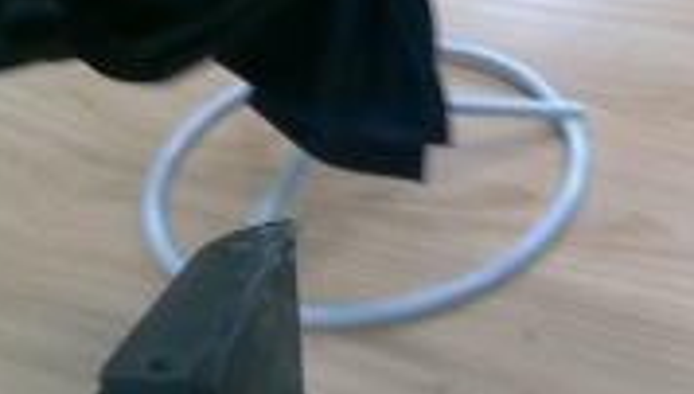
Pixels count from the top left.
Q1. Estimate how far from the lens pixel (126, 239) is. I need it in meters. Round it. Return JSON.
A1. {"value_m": 0.26}

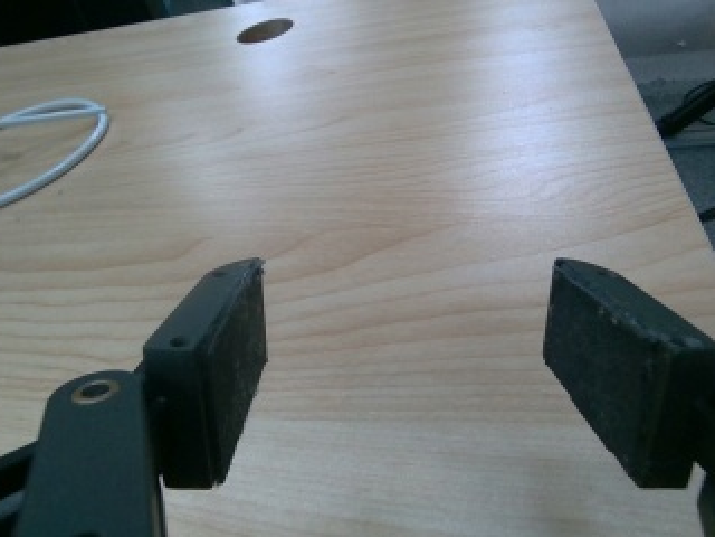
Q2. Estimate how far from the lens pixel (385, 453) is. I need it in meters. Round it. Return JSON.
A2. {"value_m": 0.14}

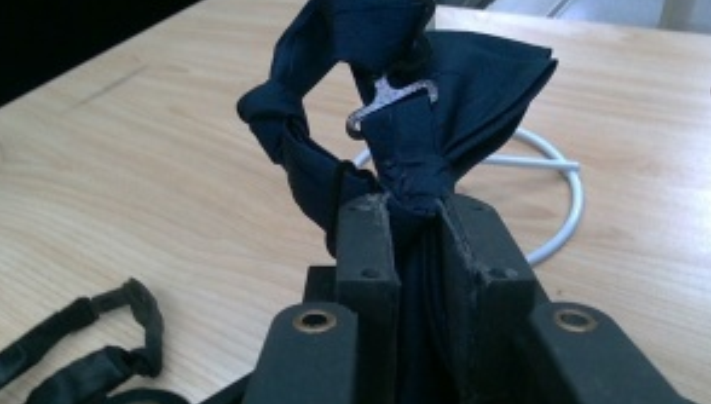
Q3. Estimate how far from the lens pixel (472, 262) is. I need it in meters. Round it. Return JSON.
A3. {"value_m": 0.08}

